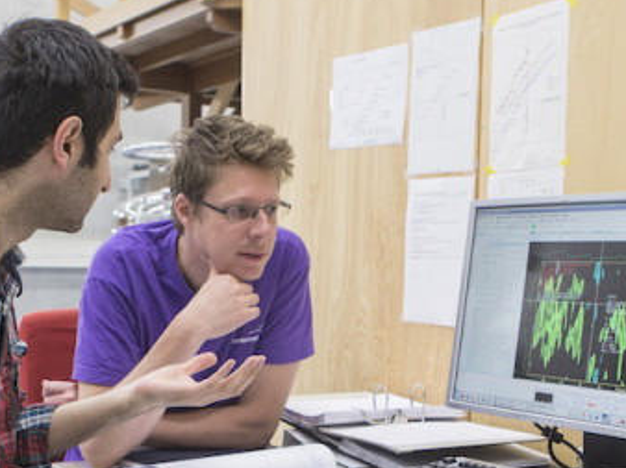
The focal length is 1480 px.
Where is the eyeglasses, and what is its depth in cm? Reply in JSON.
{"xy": [247, 211], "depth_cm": 229.6}
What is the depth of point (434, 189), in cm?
259.4
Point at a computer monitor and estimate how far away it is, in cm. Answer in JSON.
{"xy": [575, 317], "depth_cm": 197.9}
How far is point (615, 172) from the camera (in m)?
2.18
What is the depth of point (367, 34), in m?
2.77
